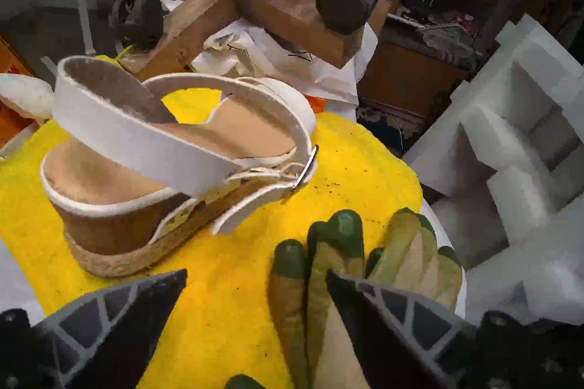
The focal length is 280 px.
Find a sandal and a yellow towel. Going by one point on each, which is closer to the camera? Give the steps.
Sandal: pixel (124, 214), depth ≈ 11.6 cm
Yellow towel: pixel (218, 335), depth ≈ 16.5 cm
Comparison: 11.6 < 16.5
Closer to the camera: sandal
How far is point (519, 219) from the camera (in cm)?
56.8
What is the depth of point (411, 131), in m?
1.745
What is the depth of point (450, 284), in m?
0.192
